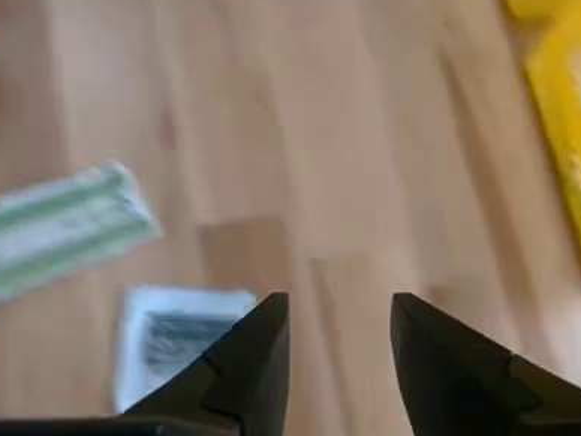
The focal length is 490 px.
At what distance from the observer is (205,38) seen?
219 millimetres

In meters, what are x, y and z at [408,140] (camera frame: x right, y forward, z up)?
(0.056, 0.230, 0.037)

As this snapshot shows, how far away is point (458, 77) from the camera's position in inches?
9.65

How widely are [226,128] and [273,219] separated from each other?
45 mm

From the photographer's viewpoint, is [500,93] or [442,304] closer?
[442,304]

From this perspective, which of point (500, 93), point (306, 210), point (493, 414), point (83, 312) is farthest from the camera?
point (500, 93)

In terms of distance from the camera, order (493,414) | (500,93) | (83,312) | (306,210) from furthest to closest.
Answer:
(500,93) → (306,210) → (83,312) → (493,414)

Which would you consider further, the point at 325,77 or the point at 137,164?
the point at 325,77

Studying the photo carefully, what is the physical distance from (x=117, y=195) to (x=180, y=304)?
5.0 cm

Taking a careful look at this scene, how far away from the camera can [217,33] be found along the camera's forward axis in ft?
0.725

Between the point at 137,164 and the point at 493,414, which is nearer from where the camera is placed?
the point at 493,414

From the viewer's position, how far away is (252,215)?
8.06 inches

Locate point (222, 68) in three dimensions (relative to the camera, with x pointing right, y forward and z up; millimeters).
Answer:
(-30, 217, 66)

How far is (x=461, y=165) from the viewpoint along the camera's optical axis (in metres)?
0.234

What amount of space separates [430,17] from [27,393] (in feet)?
0.810

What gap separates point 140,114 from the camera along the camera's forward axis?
204mm

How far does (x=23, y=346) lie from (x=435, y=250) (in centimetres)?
17.1

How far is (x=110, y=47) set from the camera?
20.8 centimetres

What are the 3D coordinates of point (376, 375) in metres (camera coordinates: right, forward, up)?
(0.036, 0.200, -0.066)

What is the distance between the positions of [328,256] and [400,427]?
0.251 feet

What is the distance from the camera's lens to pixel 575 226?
0.240 meters

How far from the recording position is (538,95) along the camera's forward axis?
9.76 inches

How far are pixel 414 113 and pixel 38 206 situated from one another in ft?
0.555
